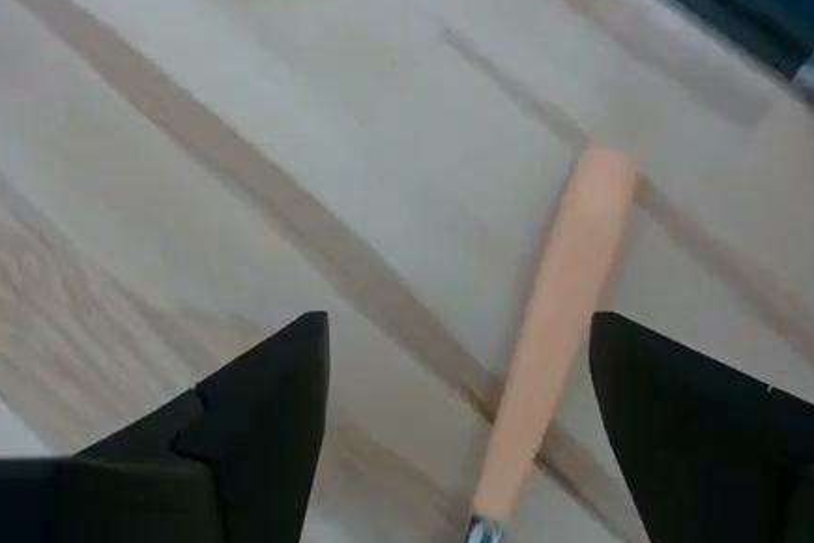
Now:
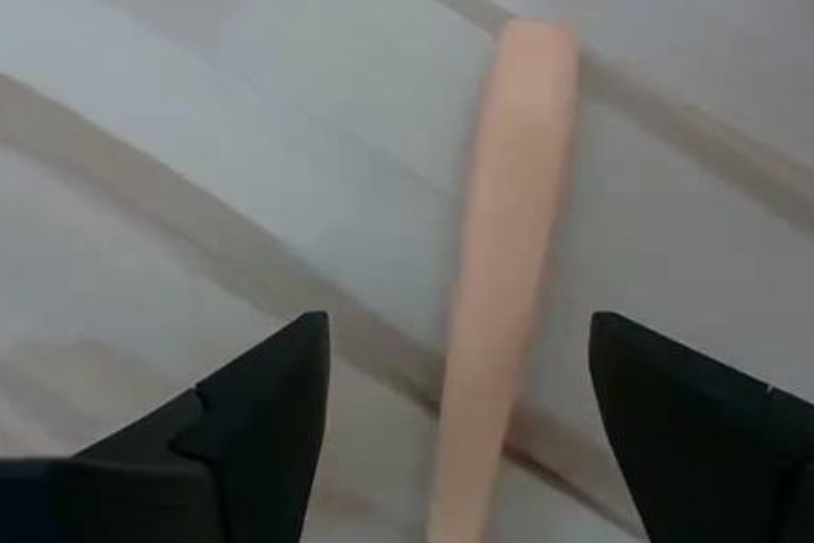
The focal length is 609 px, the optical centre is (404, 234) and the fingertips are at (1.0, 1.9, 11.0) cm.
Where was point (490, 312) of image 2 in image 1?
[545, 353]
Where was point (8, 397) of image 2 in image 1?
[166, 345]
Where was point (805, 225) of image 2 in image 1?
[785, 336]
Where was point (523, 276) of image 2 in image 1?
[573, 331]
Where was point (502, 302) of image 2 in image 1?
[555, 347]
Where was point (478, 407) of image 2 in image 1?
[524, 421]
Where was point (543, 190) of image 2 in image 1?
[598, 271]
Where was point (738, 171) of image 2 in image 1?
[741, 286]
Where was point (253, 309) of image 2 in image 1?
[353, 311]
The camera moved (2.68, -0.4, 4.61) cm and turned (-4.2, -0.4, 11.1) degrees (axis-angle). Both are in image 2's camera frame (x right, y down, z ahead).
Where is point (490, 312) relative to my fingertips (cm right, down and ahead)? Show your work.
Match in image 1: (545, 353)
Lens distortion: small
With the camera's turn undone = (545, 353) rotated by (4.2, 0.4, -11.1) degrees = (564, 278)
Parallax in x = 564 - 490 = 74 px
Pixels from centre = 564 - 404 = 160 px
Depth = (focal length * move right - pixels from centre * move ahead) / parallax = (609 * 2.68 - 160 * 4.61) / 74 = (1632.12 - 737.6) / 74 = 894.52 / 74 = 12.1 cm
Right of the camera = (x - centre x) * depth / focal length = (490 - 404) * 12.1 / 609 = 1.7 cm
Down from the camera = (y - centre y) * depth / focal length = (312 - 234) * 12.1 / 609 = 1.5 cm
Offset = (right, down, depth) - fingertips = (1.7, 1.5, 12.1) - (1.0, 1.9, 11.0) = (0.7, -0.4, 1.1) cm
If I closed now, would that point be between the fingertips? maybe
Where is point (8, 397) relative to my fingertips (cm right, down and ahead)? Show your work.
Match in image 1: (166, 345)
Lens distortion: small
With the camera's turn undone = (166, 345) rotated by (4.2, 0.4, -11.1) degrees = (195, 342)
Parallax in x = 195 - 8 = 187 px
Pixels from centre = 195 - 404 = -209 px
Depth = (focal length * move right - pixels from centre * move ahead) / parallax = (609 * 2.68 - (-209) * 4.61) / 187 = (1632.12 - (-963.49)) / 187 = 2595.61 / 187 = 13.9 cm
Right of the camera ≈ -9.2 cm
Down from the camera ≈ 3.8 cm
Offset = (right, down, depth) - fingertips = (-9.2, 3.8, 13.9) - (1.0, 1.9, 11.0) = (-10.2, 1.9, 2.9) cm
If I closed now, would that point be between the fingertips? no
